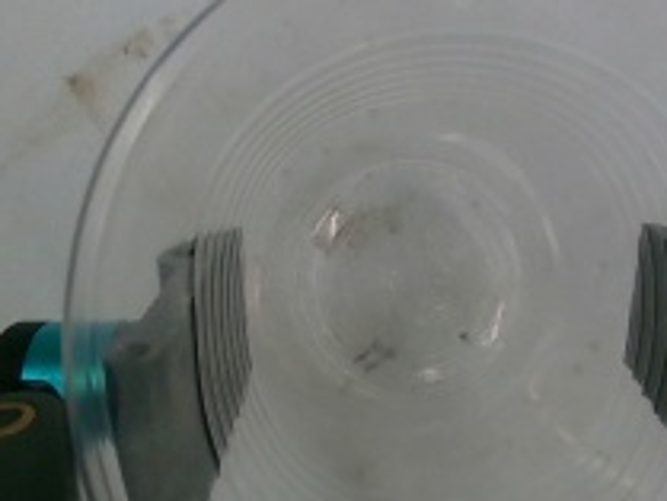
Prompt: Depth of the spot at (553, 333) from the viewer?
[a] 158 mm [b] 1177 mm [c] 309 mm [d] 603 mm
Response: a

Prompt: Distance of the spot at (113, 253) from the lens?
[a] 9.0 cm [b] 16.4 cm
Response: b

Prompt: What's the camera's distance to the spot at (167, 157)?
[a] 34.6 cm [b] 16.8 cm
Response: b

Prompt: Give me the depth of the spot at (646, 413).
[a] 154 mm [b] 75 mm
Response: a

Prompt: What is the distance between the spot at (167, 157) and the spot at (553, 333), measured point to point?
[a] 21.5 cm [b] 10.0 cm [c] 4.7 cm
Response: b

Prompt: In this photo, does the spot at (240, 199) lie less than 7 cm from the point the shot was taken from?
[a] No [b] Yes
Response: a

